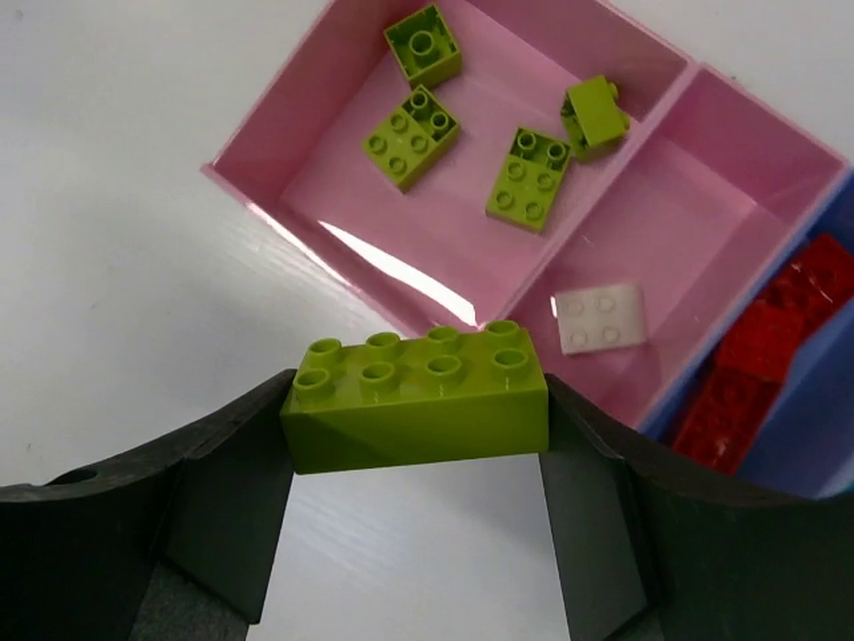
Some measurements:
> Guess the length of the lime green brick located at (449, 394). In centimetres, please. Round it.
~6 centimeters
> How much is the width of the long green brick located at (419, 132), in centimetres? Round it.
~5 centimeters
